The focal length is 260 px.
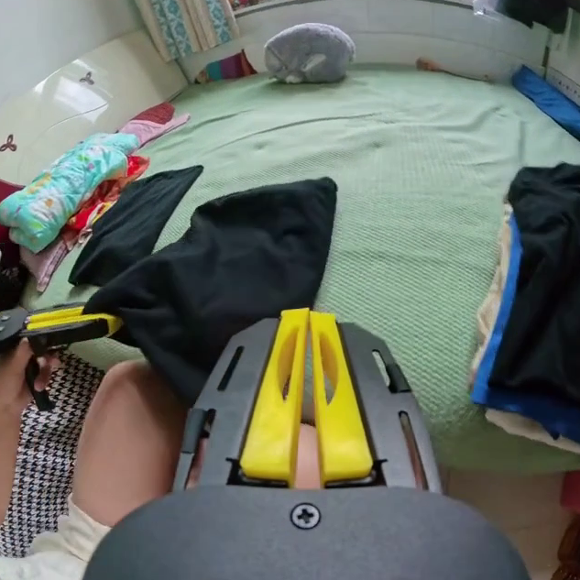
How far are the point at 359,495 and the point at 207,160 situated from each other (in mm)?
775

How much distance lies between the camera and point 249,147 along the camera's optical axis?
637 millimetres

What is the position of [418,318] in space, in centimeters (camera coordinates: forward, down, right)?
(29.1, 3.3, 15.9)

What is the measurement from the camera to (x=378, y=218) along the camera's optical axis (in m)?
0.39

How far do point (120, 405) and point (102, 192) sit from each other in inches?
30.59

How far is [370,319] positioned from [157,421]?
31.2cm

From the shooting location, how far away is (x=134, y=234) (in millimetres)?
521

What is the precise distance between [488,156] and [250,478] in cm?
68.9

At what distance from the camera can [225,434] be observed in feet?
0.21

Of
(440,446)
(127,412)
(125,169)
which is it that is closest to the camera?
(440,446)

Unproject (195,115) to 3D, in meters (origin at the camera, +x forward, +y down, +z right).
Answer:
(1.001, -0.802, -0.443)

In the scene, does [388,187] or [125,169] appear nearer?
[388,187]

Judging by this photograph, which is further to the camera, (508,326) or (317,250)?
(317,250)

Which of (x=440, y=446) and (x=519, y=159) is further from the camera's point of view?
(x=519, y=159)

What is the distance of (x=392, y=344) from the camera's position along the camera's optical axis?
28.3 centimetres

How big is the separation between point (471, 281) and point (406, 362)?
6.02 inches

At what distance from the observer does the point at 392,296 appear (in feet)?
1.04

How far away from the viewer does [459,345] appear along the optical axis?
0.26 m

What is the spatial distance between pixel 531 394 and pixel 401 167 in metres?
0.46

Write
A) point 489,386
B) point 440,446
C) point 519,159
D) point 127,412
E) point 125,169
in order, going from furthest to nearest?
point 125,169
point 519,159
point 127,412
point 440,446
point 489,386

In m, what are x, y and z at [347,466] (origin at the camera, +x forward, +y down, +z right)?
(0.054, 0.045, 0.014)

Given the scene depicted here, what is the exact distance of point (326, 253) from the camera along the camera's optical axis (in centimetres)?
37.2

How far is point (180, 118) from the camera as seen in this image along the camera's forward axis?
1.02m
